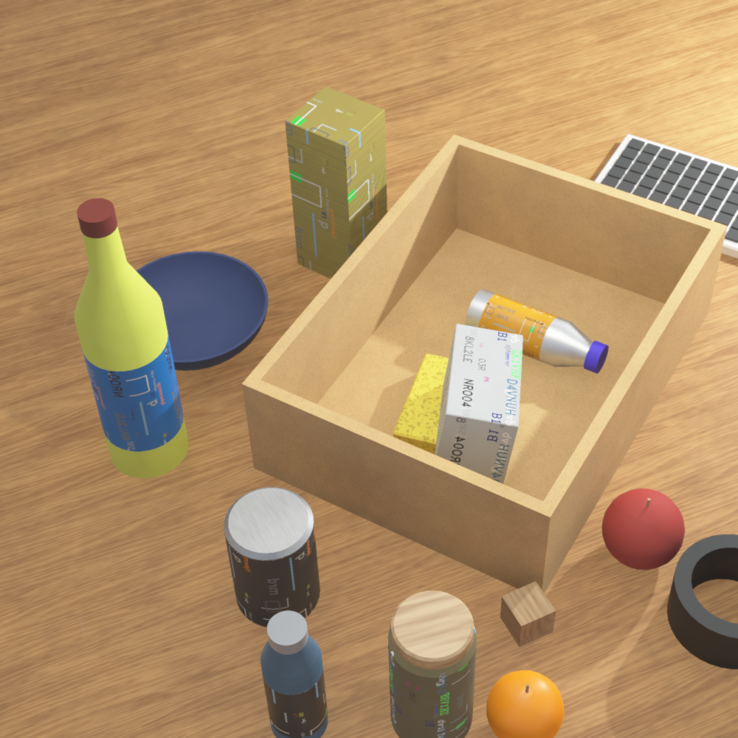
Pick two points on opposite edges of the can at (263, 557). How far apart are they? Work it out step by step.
Physical span ~ 7.2 cm
Edges: (229, 563), (316, 548)
Apparent span = sqrt((316 - 229)**2 + (563 - 548)**2) = 88 px
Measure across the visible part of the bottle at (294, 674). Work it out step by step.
Physical span ~ 4.6 cm
Edges: (263, 678), (323, 672)
Apparent span = sqrt((323 - 263)**2 + (678 - 672)**2) = 60 px
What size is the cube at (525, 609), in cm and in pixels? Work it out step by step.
Physical span ~ 4.5 cm
Edges: (516, 589), (538, 638)
Apparent span = sqrt((538 - 516)**2 + (638 - 589)**2) = 54 px
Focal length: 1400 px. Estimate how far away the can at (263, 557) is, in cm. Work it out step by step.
Depth = focal length * physical span / apparent span = 1400 * 7.2 / 88 = 114.5 cm
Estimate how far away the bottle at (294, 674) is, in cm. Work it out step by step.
Depth = focal length * physical span / apparent span = 1400 * 4.6 / 60 = 107.3 cm
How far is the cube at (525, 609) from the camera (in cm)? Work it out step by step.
Depth = focal length * physical span / apparent span = 1400 * 4.5 / 54 = 116.7 cm
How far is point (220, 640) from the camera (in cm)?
120.4
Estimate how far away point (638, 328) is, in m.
1.435
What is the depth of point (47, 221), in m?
1.577
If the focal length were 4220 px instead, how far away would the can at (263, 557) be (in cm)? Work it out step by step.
Depth = focal length * physical span / apparent span = 4220 * 7.2 / 88 = 345.3 cm
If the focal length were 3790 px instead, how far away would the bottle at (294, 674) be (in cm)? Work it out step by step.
Depth = focal length * physical span / apparent span = 3790 * 4.6 / 60 = 290.6 cm
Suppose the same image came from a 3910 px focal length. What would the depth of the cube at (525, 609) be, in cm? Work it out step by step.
Depth = focal length * physical span / apparent span = 3910 * 4.5 / 54 = 325.8 cm
